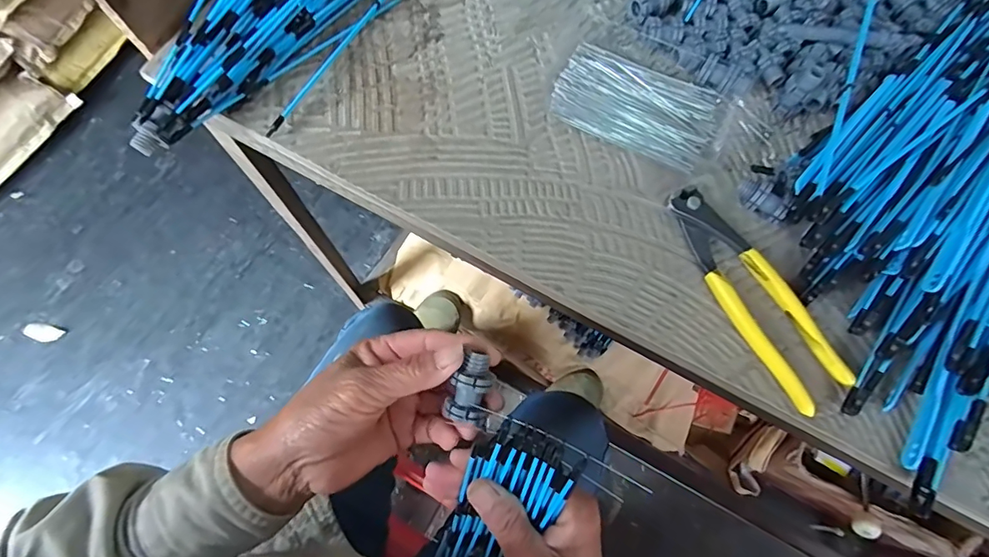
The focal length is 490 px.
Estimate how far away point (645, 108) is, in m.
0.39
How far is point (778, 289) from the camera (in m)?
0.33
